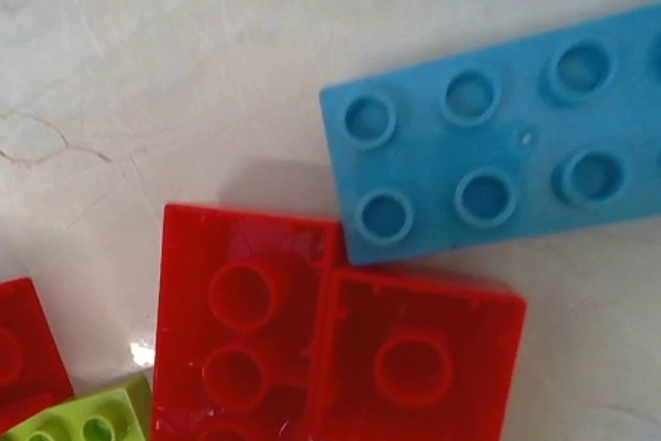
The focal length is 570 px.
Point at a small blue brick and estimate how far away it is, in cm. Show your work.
Pixel: (596, 122)
Opposite edges: (530, 38), (566, 229)
Apparent span = √((566 − 530)² + (229 − 38)²) = 194 px
Real span ≈ 3.0 cm
Depth = focal length × real span ÷ apparent span = 570 × 3.0 ÷ 194 = 8.8 cm
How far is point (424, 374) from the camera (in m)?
0.100
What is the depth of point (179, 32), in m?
0.122
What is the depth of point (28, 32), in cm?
13.1
